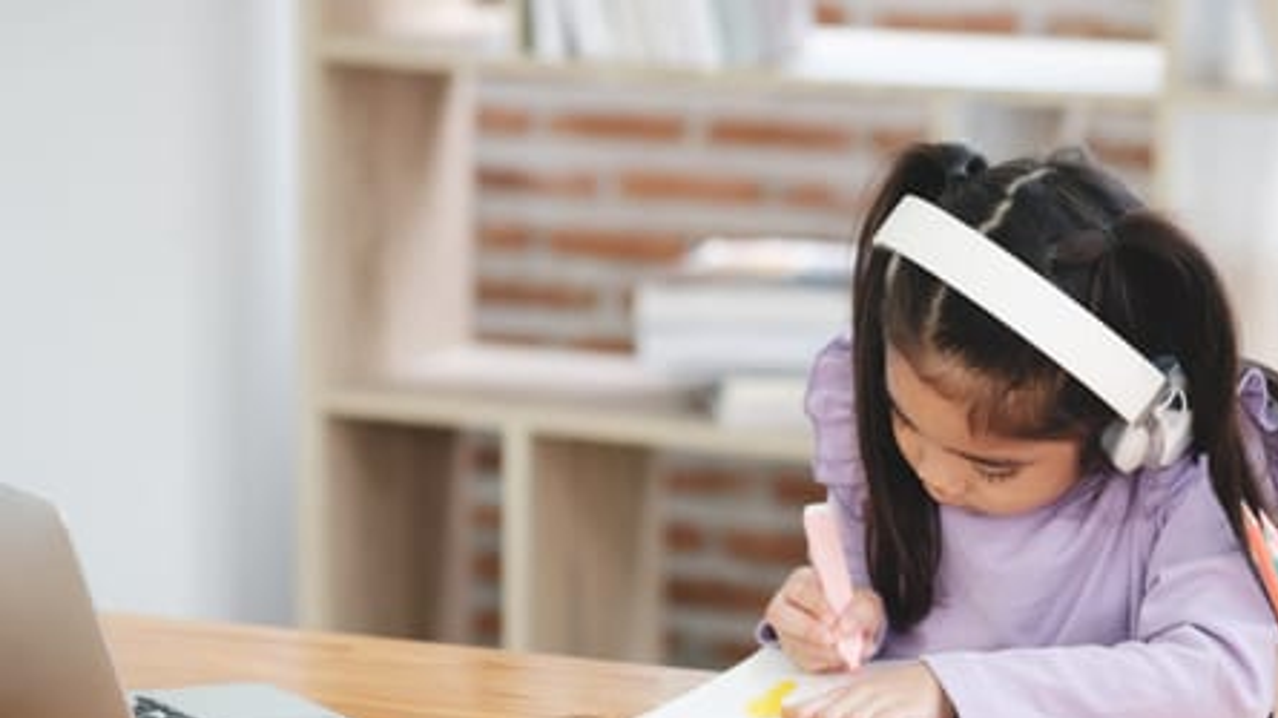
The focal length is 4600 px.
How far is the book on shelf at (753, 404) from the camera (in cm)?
453.7
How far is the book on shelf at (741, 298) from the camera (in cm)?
456.9
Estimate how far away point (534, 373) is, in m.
4.970
